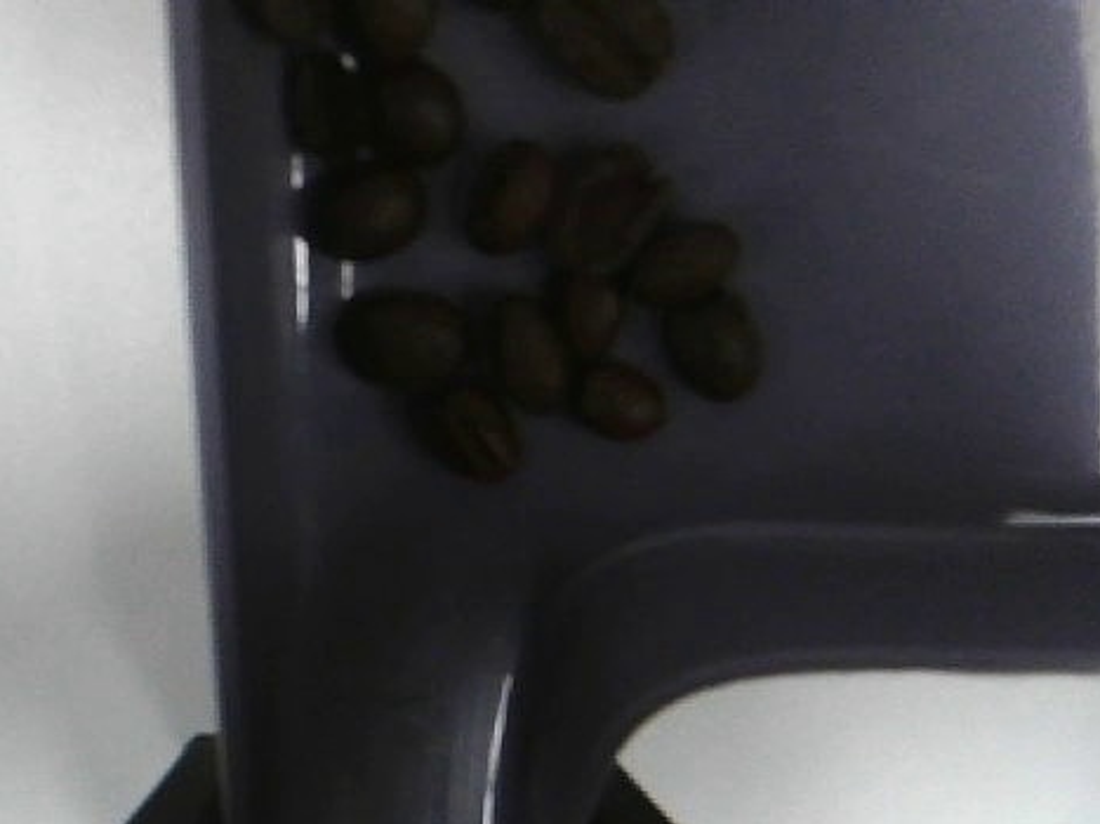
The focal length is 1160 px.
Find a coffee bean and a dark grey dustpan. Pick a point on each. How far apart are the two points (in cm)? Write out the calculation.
Coffee bean: at (615, 45), depth ≈ 10.0 cm
Dark grey dustpan: at (448, 648), depth ≈ 11.8 cm
Gap across the image ≈ 5.5 cm
Depth gap = 11.8 - 10.0 = 1.8 cm
Total distance = sqrt(gap across the image^2 + depth gap^2) = sqrt(5.5^2 + 1.8^2) = 5.8 cm
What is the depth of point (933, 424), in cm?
11.4
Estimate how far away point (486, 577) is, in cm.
11.5
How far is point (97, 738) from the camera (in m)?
0.14
